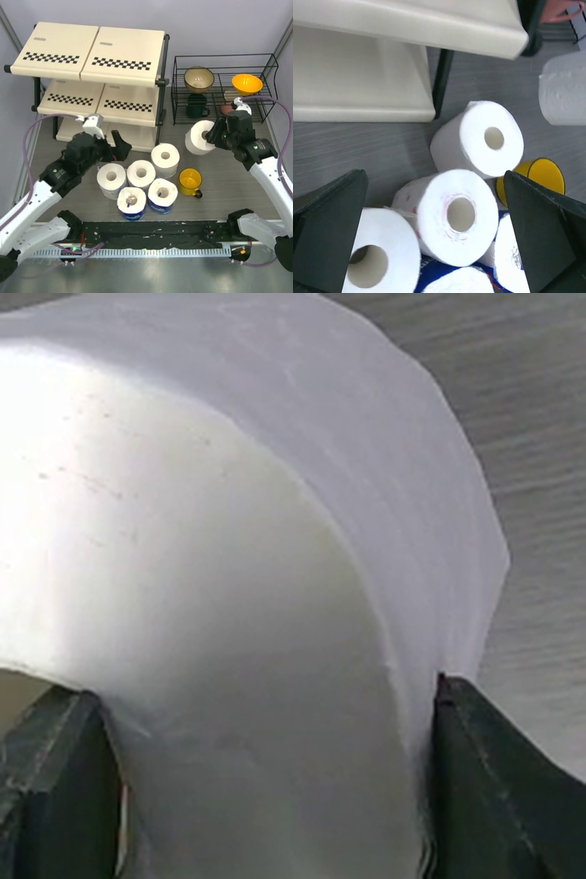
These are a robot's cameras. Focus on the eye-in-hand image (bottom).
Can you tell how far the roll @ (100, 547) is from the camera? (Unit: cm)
11.9 centimetres
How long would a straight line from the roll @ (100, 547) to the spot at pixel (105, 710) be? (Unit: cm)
2.1 centimetres
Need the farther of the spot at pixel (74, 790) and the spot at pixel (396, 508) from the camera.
The spot at pixel (396, 508)
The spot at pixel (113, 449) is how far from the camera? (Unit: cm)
11.5 centimetres
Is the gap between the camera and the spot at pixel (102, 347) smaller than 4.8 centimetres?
No
